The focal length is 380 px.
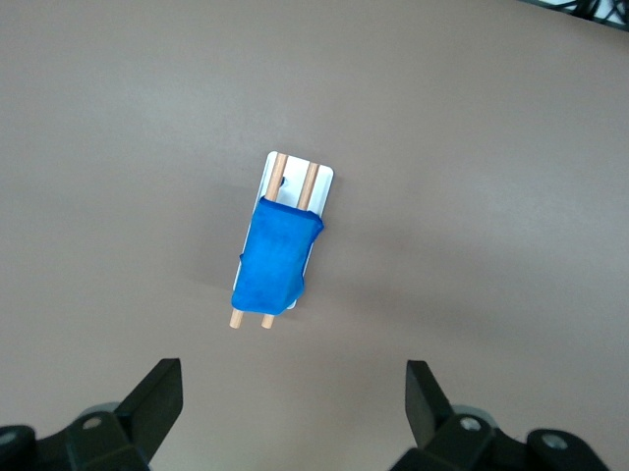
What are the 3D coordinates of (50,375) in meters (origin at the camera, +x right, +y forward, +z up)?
(-0.466, 0.659, -0.237)

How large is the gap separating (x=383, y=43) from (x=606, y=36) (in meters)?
0.337

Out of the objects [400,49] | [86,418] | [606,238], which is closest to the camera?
[86,418]

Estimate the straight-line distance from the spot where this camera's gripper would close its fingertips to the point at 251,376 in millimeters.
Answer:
534

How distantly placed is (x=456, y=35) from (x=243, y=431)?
2.439 feet

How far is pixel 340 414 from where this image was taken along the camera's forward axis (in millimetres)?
666

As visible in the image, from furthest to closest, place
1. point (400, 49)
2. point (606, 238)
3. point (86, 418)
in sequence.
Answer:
point (606, 238), point (400, 49), point (86, 418)

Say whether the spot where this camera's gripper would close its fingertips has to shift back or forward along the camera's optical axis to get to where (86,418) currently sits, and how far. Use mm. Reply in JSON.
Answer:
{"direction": "back", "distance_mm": 59}

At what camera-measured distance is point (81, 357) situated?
654 mm

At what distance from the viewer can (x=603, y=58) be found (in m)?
0.578

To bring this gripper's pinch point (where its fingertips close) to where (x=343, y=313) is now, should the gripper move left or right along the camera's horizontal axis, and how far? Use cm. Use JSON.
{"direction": "right", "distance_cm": 5.4}

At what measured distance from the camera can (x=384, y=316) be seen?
640 mm

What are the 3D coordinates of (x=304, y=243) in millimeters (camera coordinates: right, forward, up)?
(-18, 515, -6)

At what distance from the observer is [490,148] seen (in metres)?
0.599

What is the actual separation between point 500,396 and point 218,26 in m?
0.768

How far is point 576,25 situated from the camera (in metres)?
0.572

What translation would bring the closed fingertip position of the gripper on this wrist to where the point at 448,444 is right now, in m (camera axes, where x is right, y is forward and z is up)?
(0.044, -0.069, 0.010)

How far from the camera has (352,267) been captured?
0.629 m

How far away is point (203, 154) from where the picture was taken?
604 millimetres

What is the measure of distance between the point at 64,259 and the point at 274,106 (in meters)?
0.431

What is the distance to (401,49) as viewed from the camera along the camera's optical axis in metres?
0.579

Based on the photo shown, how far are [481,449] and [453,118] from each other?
1.905 feet

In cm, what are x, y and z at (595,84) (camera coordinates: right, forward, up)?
(42.9, 58.4, 24.0)

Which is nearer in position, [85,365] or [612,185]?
[612,185]

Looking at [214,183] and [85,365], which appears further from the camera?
[85,365]

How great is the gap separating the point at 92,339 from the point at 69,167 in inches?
11.45

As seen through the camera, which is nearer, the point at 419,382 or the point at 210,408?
the point at 419,382
